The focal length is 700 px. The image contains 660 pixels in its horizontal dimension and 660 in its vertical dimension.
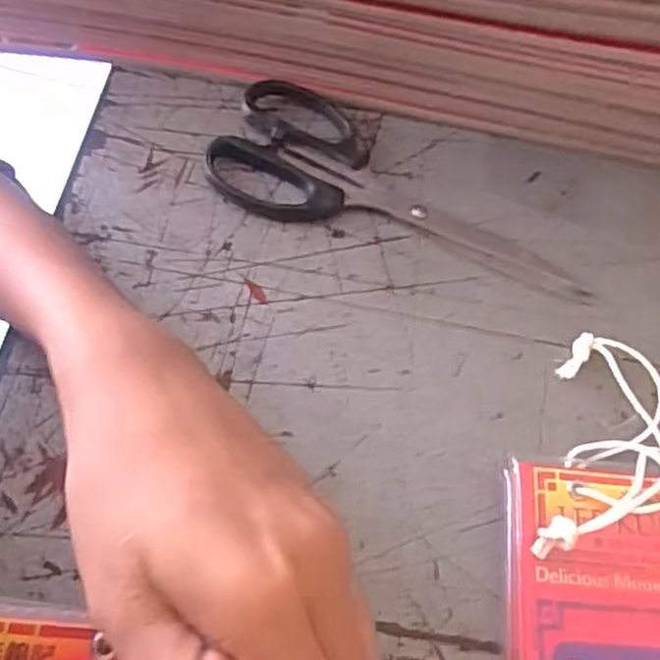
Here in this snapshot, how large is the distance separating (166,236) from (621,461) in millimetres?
224

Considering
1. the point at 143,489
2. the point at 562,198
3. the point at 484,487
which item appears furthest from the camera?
the point at 562,198

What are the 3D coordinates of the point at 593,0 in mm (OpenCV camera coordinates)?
(115, -144, 307)

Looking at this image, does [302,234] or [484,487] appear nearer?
[484,487]

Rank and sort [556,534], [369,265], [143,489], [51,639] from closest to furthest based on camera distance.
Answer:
[143,489]
[51,639]
[556,534]
[369,265]

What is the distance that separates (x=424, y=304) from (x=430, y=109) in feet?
0.372

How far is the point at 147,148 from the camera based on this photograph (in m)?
0.350

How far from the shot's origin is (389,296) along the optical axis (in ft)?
1.092

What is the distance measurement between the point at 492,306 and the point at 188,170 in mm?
163

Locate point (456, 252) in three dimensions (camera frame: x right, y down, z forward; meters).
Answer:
(0.062, -0.038, 0.346)

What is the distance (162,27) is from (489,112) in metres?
0.173

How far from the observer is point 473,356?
0.324 metres

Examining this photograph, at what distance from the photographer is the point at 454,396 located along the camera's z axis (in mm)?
315

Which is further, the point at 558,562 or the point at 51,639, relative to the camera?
the point at 558,562

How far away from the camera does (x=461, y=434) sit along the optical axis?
1.007 feet

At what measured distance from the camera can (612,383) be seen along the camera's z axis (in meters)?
0.327

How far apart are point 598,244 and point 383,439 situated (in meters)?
0.159

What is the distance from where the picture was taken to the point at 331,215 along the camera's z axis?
34.2 cm

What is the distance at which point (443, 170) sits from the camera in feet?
1.209

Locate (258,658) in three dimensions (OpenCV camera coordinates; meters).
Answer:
(-0.017, 0.077, 0.164)

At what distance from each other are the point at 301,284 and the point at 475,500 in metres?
0.124

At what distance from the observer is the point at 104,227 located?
1.075 feet

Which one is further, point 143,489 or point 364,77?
point 364,77
